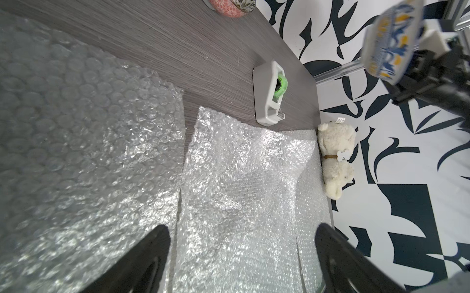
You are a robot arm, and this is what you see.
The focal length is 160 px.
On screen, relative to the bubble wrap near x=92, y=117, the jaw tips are lower.
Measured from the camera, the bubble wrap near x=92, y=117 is 134 millimeters away.
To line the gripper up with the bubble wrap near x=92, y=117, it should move 119 millimeters to the left and 44 millimeters up.
